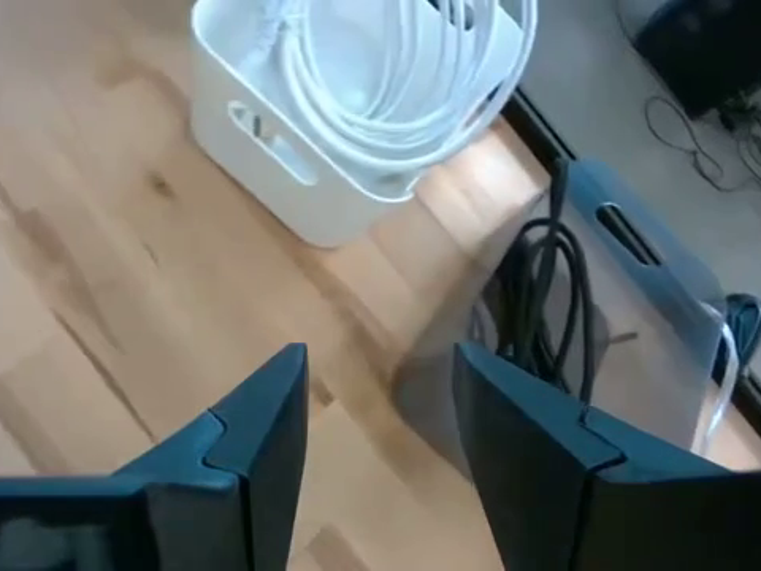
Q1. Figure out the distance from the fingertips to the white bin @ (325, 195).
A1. 17.0 cm.

